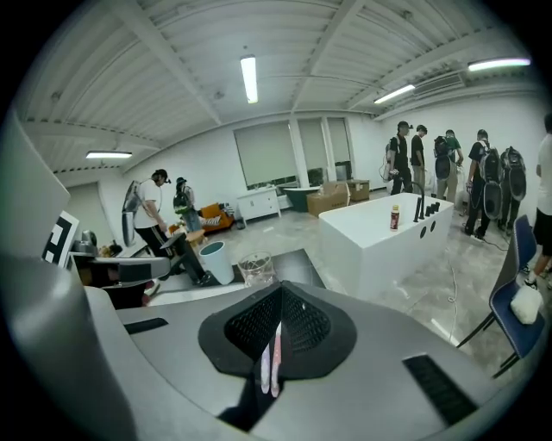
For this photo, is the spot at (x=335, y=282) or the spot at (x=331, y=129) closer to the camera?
the spot at (x=335, y=282)
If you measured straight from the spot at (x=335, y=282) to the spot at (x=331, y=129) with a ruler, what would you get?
4.06 m
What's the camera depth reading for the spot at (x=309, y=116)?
3.07 m
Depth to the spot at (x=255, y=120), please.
2.93 m
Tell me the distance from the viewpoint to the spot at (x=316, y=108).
2.80 m
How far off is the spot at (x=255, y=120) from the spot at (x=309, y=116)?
1.49 m
